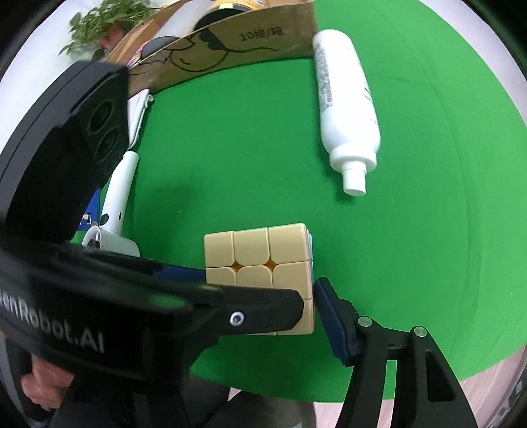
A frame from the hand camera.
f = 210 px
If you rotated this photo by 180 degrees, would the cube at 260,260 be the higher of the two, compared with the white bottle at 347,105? Yes.
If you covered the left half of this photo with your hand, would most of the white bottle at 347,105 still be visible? Yes.
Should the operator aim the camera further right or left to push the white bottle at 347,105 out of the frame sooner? Left.
